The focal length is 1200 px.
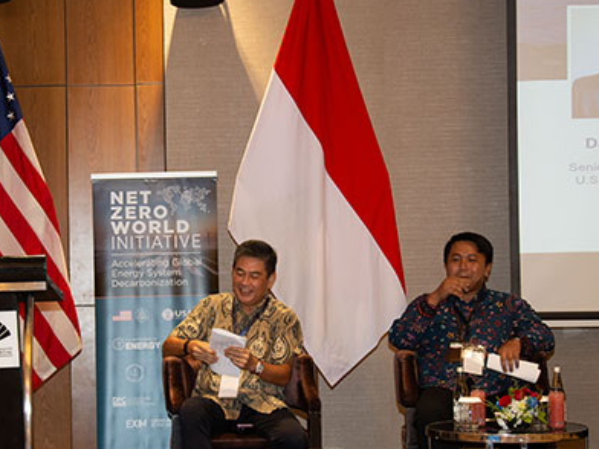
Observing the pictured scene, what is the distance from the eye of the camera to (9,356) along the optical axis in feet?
12.3

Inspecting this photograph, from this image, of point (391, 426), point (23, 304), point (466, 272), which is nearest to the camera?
point (23, 304)

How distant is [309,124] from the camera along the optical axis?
5.86 m

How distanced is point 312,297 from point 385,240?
44 cm

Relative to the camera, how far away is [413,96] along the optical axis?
6173 millimetres

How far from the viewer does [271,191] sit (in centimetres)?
581

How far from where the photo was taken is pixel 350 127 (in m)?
5.88

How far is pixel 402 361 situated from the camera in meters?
5.15

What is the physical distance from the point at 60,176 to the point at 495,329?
7.75 feet

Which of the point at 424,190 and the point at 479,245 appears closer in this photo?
the point at 479,245

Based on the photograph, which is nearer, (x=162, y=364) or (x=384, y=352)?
(x=162, y=364)

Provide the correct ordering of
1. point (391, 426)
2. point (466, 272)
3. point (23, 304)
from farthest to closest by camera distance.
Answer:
point (391, 426) → point (466, 272) → point (23, 304)

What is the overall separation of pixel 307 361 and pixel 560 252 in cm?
150

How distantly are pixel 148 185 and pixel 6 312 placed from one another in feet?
6.55

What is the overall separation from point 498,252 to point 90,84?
2244 millimetres

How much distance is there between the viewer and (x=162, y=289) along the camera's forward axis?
5.67m

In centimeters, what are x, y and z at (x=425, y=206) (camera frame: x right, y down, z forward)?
(63, -9, 613)

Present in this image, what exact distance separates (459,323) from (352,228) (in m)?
0.84

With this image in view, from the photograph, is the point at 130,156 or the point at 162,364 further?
the point at 130,156

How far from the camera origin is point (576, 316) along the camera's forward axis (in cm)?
588

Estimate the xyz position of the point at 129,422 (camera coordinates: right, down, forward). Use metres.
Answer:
(-0.81, 0.94, 5.63)

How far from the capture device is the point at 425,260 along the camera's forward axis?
6.14m

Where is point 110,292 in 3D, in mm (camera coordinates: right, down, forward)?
(-896, 323, 5647)
